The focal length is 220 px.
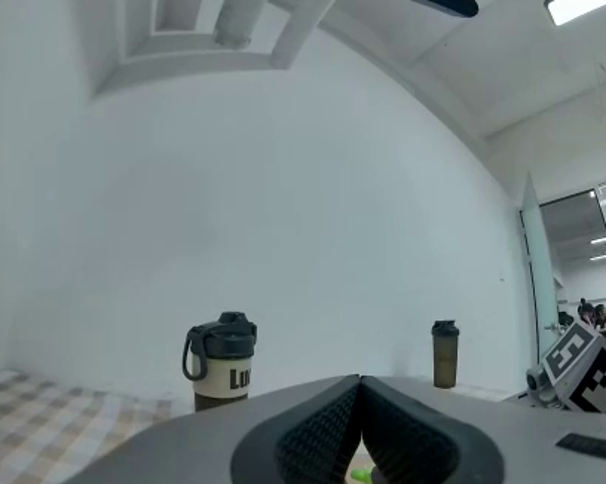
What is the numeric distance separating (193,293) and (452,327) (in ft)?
2.383

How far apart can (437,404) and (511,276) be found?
2036mm

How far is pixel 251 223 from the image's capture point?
0.616 m

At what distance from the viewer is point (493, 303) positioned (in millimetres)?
1056

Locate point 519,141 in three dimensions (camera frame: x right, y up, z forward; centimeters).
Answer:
(235.8, 125.1, 169.3)

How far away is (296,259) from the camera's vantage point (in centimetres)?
63.8

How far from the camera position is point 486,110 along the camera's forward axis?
5.896ft

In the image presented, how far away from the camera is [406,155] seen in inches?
38.79

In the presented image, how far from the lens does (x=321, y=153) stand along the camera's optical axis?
76.6 centimetres

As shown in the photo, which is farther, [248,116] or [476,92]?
[476,92]

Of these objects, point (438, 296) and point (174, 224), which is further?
point (438, 296)

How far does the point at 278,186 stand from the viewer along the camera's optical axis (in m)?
0.672

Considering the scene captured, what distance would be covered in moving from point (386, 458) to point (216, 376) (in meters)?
0.257

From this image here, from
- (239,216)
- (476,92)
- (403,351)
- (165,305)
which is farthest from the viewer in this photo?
(476,92)

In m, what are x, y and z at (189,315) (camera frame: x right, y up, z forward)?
(-0.267, -0.162, 0.501)

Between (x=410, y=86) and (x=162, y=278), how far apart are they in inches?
81.20

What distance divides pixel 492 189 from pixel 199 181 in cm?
215.3

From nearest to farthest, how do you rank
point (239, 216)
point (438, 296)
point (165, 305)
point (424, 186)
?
point (165, 305) < point (239, 216) < point (438, 296) < point (424, 186)

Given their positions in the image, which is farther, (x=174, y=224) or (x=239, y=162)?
(x=239, y=162)

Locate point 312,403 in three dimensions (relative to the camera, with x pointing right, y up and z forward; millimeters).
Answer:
(1, -58, 70)

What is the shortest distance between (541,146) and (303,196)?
279.7cm

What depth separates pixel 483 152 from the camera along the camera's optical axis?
77.15 inches

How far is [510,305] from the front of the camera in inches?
45.88
